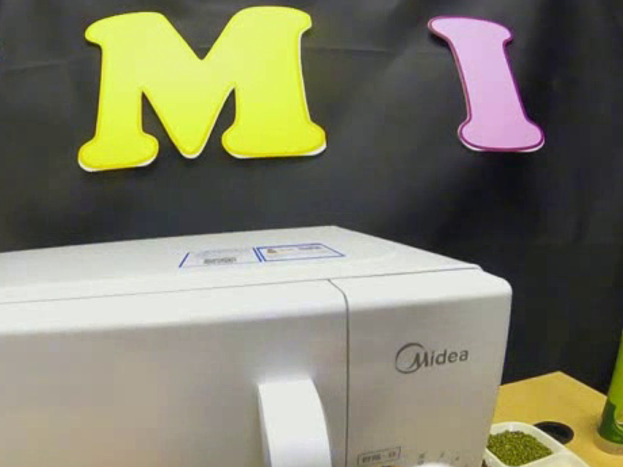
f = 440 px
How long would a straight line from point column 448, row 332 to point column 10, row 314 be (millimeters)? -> 163
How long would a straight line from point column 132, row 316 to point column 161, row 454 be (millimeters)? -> 63
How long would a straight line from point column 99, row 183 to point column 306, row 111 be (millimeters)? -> 304
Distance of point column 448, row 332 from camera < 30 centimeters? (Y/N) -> Y
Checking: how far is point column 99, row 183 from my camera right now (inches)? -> 20.2
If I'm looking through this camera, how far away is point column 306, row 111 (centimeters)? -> 59.9
